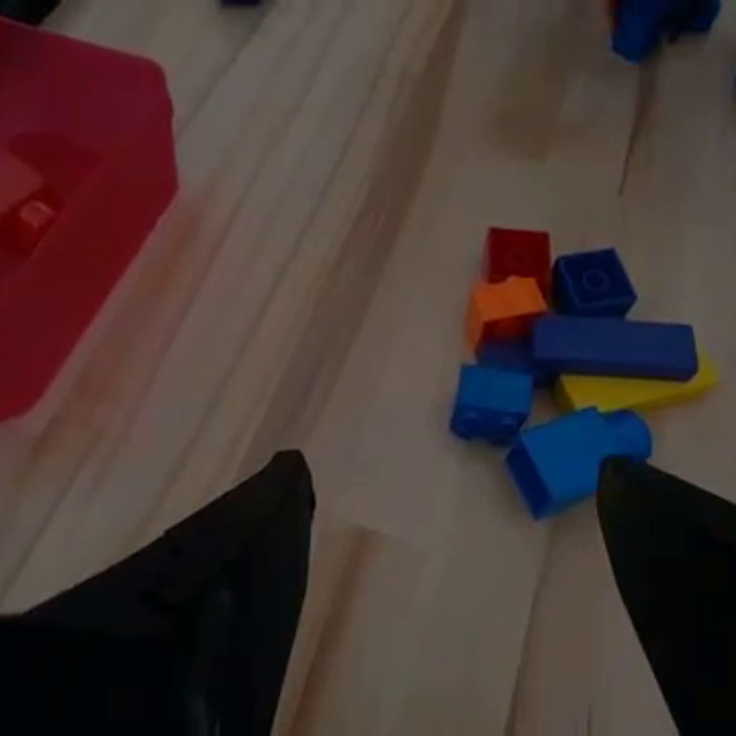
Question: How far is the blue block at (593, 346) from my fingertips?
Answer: about 8.5 in

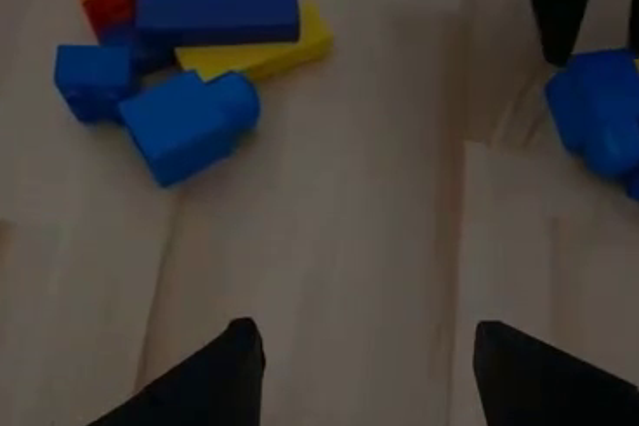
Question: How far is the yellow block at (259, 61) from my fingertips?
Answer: about 8.1 in

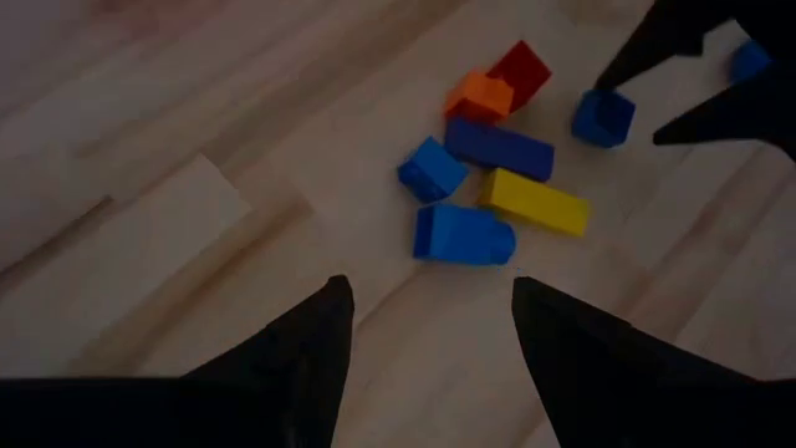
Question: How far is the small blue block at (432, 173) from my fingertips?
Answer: about 5.3 in

